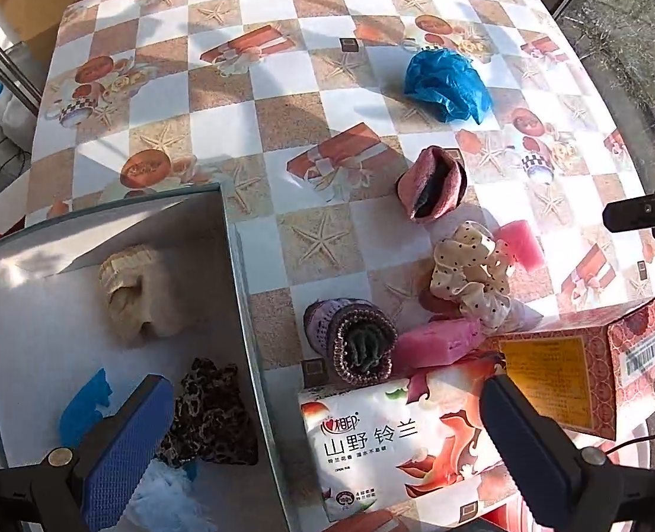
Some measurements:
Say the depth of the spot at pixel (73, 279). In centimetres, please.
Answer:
around 27.5cm
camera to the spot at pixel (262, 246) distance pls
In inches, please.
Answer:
around 12.0in
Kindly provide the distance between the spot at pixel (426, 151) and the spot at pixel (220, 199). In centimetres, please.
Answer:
around 16.6cm
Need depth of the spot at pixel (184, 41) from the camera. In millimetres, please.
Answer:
around 342mm
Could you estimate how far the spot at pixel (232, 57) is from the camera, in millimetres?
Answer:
around 342mm
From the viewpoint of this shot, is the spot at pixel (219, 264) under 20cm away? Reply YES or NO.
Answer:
NO
